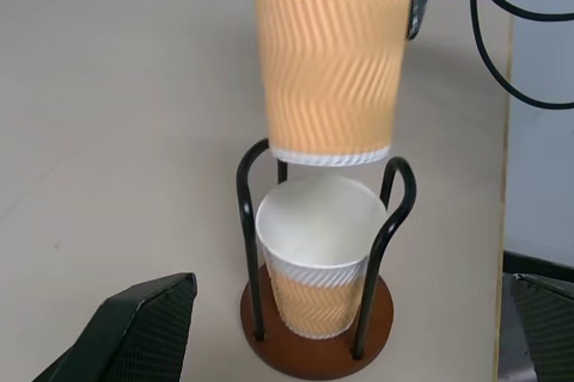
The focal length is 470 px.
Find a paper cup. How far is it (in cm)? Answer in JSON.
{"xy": [319, 222], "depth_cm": 27.1}
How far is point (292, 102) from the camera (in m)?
0.187
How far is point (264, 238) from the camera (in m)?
0.244
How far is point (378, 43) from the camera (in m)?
0.174
